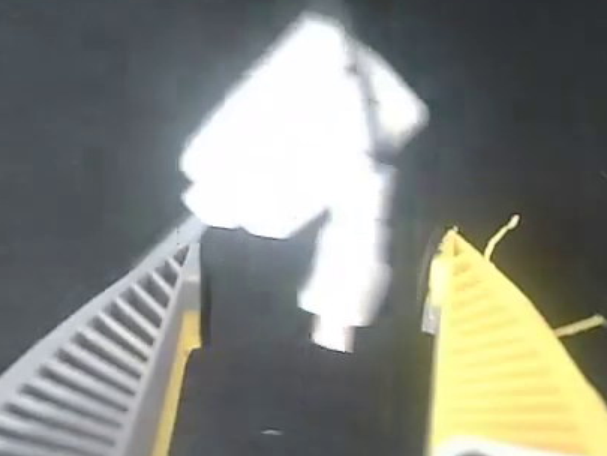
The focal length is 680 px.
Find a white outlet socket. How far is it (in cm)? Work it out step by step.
Location: (294, 146)
Edge pixels: (271, 237), (411, 93)
Size in the image = √((411 - 271)² + (237 - 93)²) = 201 px
Real size ≈ 5.0 cm
Distance from the camera = focal length × real size / size in the image = 680 × 5.0 / 201 = 16.9 cm
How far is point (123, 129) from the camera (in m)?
0.169
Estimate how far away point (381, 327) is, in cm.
18.3
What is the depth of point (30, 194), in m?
0.171
